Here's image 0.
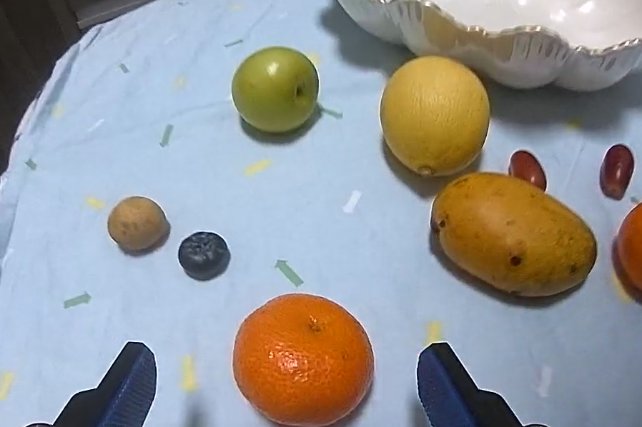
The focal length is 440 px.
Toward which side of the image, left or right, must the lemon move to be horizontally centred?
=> Left
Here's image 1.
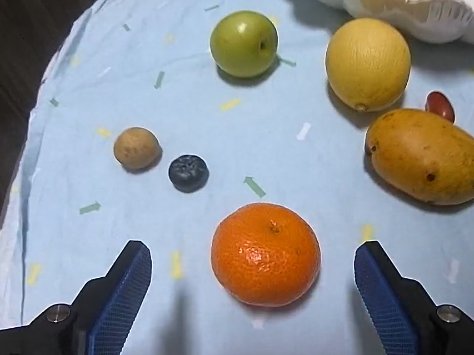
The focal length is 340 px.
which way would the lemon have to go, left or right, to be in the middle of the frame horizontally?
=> Left
